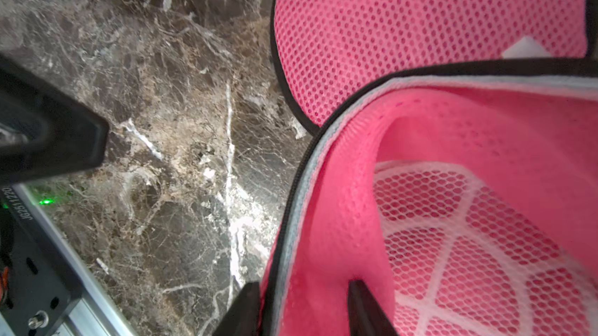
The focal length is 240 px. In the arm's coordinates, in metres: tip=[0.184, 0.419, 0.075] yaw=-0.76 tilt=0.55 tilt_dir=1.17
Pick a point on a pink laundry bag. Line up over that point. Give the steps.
Pink laundry bag: at (454, 255)
Spot straight below the gripper: (301, 296)
Gap right in the picture ≈ 0.074 m
Gap up in the picture ≈ 0.006 m
Picture right, in the arm's axes = (cos(yaw), sin(yaw)) = (cos(-0.76), sin(-0.76)) = (0.725, -0.689)
Picture up, in the arm's axes = (-sin(yaw), cos(yaw)) = (0.689, 0.725)
Move = gap right · picture right + gap up · picture up = 0.074 · (0.725, -0.689) + 0.006 · (0.689, 0.725) = (0.058, -0.047) m
Target = tip + move = (0.184, 0.419) + (0.058, -0.047) = (0.242, 0.372) m
Length of the move = √(0.058² + (-0.047)²) = 0.075 m
Lined up before the move (within 0.02 m)? 0.075 ≥ 0.02, so no
